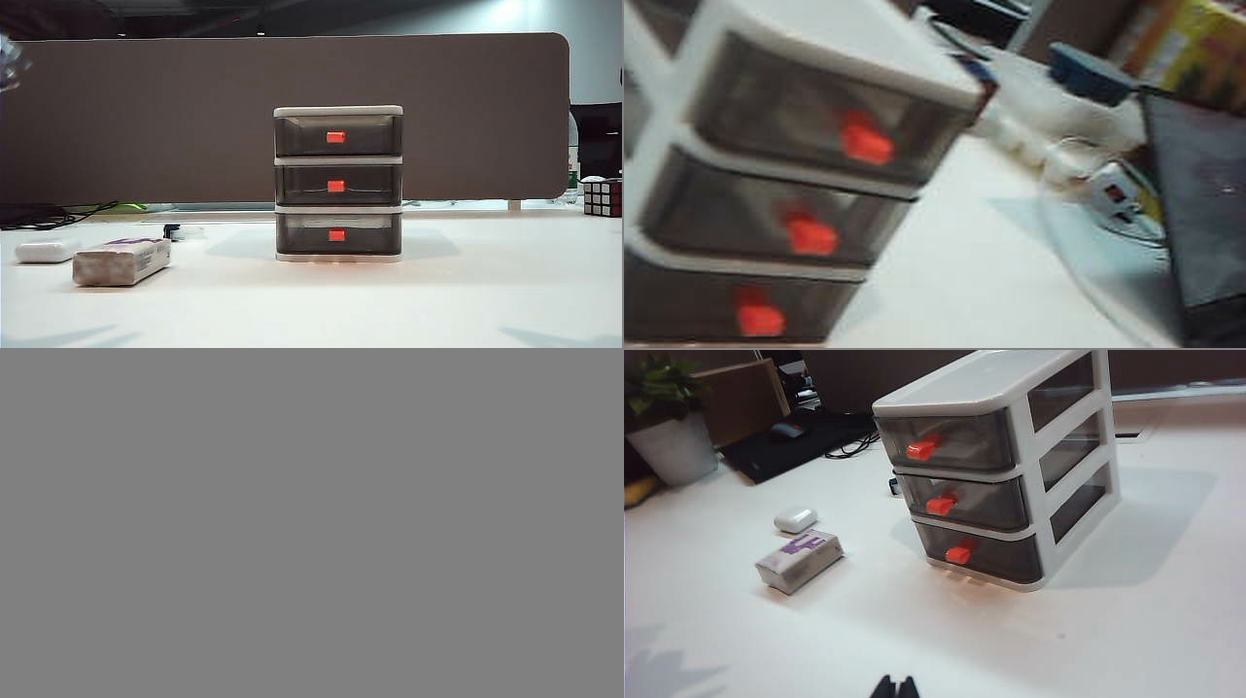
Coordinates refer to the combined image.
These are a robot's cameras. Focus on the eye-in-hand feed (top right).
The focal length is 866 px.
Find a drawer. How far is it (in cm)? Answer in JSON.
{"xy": [754, 134], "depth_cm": 33.9}
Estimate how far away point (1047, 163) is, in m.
0.92
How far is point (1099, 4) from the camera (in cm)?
108.5
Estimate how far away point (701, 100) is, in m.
0.32
